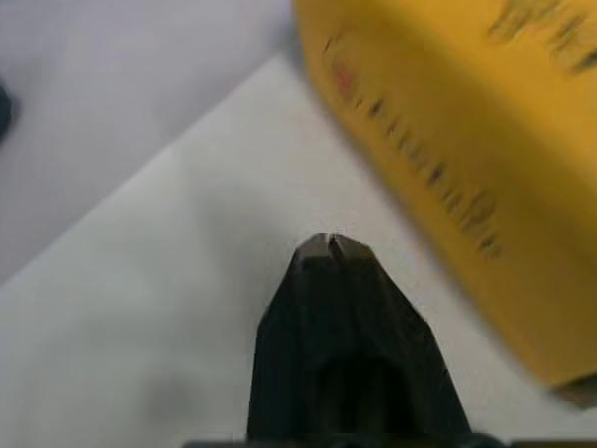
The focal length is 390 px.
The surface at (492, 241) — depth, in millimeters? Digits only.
101
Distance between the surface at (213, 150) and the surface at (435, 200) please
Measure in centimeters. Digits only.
9.9
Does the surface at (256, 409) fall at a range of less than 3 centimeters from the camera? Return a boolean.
false
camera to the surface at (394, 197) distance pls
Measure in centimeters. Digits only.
14.5
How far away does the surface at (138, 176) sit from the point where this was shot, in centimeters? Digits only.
17.1
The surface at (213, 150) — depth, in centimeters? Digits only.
17.1
